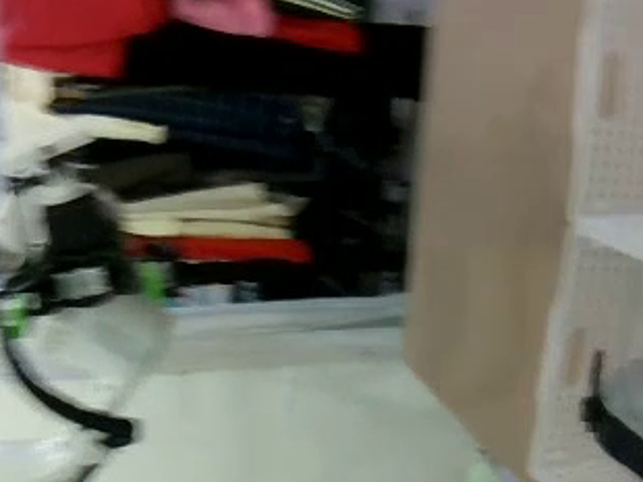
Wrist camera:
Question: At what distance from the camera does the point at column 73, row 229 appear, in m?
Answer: around 0.580 metres

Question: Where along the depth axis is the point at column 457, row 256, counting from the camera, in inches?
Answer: around 34.8 inches

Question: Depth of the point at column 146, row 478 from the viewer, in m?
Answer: around 1.897 metres

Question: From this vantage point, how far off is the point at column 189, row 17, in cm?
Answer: around 167.3 centimetres

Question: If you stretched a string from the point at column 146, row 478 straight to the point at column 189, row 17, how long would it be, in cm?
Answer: around 118.0 centimetres

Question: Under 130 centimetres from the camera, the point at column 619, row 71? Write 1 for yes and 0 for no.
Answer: 1

